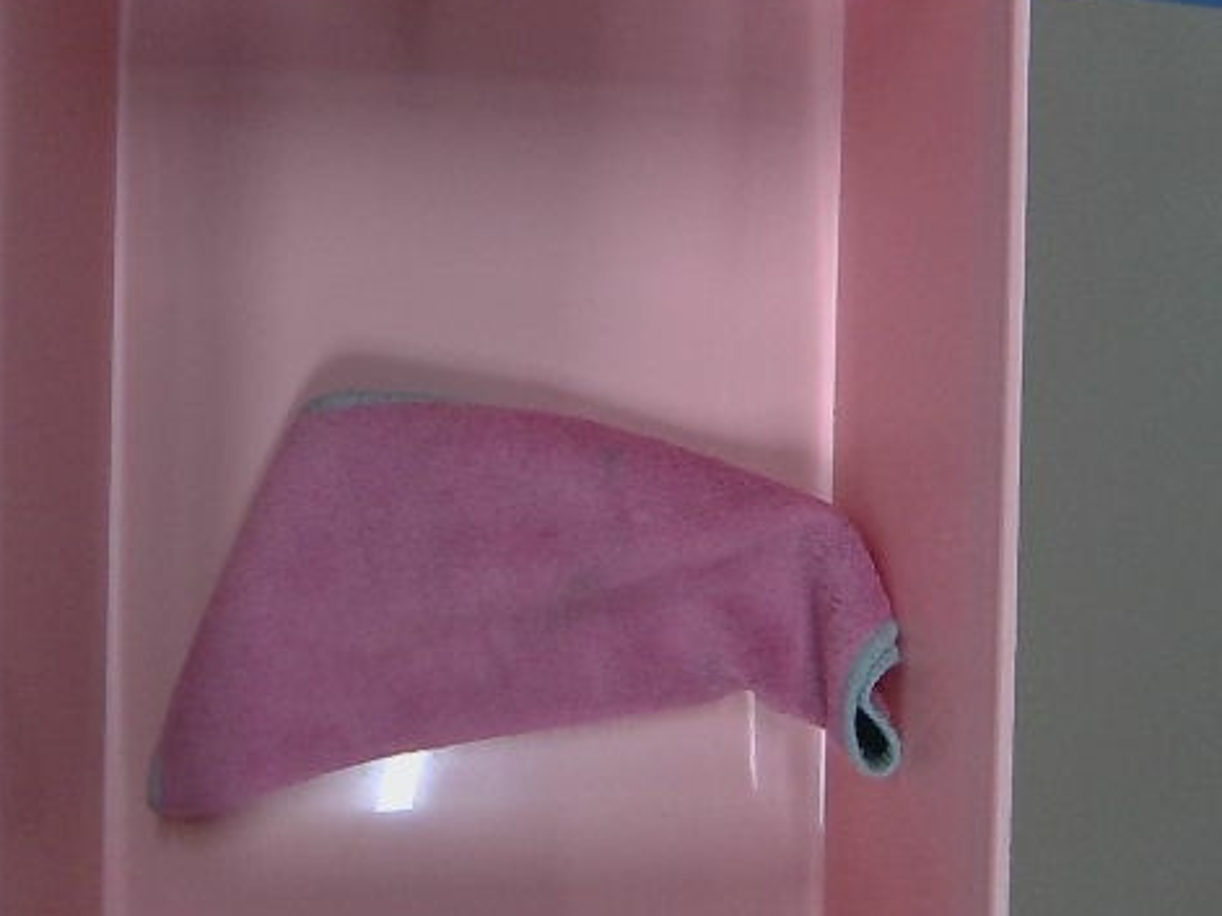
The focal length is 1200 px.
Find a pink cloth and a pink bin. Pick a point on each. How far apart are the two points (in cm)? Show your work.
Pink cloth: at (450, 572), depth ≈ 35.2 cm
Pink bin: at (613, 110), depth ≈ 37.2 cm
Offset in the image plane ≈ 14.7 cm
Depth offset = 37.2 - 35.2 = 2.0 cm
Distance = sqrt(offset in the image plane^2 + depth offset^2) = sqrt(14.7^2 + 2.0^2) = 14.8 cm
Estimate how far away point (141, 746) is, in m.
0.361
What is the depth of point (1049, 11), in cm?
38.8
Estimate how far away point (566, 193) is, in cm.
37.2
